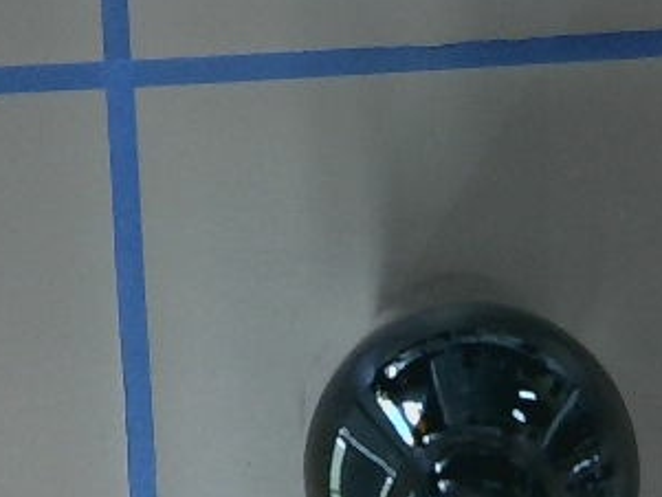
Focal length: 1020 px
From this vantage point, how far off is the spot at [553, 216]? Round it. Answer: Estimated at 0.36 meters.
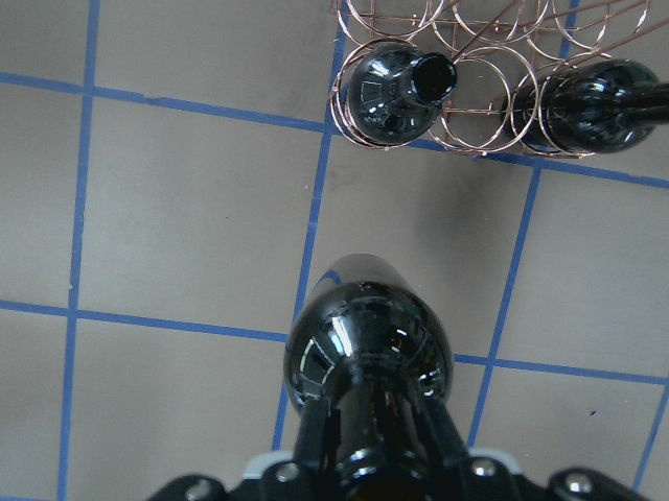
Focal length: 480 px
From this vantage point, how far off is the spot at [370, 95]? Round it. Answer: Estimated at 0.34 meters.
